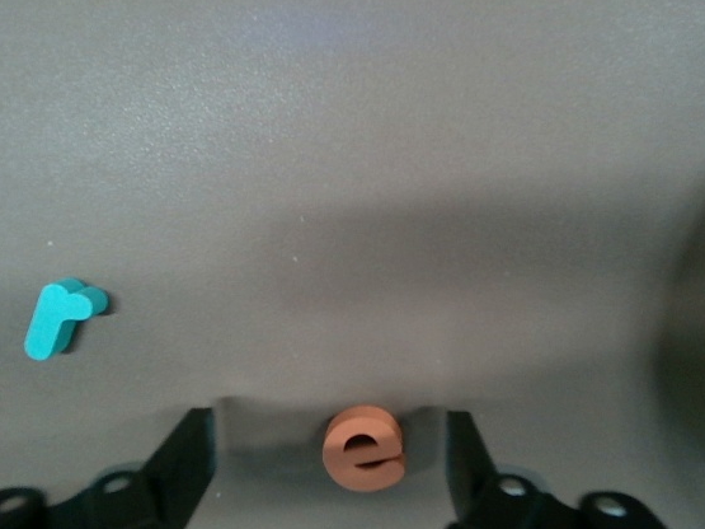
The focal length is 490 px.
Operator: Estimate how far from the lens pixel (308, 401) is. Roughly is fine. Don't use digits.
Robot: Sixteen centimetres.
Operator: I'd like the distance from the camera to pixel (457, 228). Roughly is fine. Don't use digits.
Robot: Fifteen centimetres.
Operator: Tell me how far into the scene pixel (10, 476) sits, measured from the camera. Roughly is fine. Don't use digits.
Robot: Seventeen centimetres.
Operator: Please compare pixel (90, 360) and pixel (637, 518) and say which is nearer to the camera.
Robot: Pixel (637, 518).
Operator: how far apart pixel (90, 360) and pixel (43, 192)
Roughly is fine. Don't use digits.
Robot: Five centimetres.
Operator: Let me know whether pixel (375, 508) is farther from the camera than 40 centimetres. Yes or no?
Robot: No.
